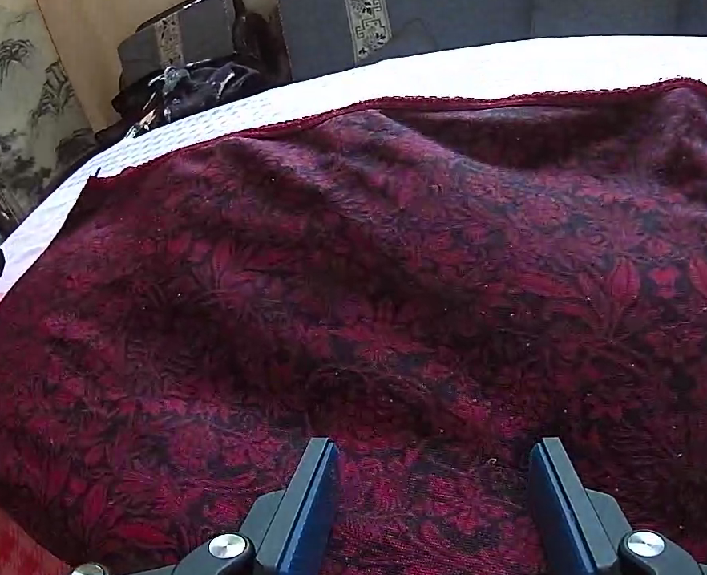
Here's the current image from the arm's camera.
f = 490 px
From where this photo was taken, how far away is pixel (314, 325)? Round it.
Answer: 0.16 metres
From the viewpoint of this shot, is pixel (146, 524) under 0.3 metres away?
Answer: yes
